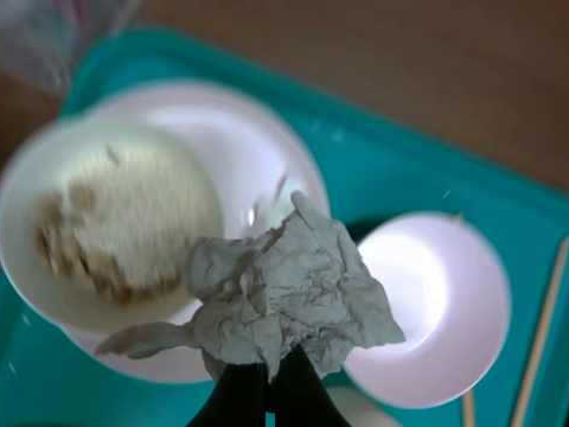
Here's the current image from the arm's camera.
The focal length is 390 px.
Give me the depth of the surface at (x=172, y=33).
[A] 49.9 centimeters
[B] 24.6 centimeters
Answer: [B]
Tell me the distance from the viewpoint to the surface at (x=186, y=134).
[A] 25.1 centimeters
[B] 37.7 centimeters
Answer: [A]
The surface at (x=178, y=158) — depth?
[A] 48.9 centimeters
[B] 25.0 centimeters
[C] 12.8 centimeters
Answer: [B]
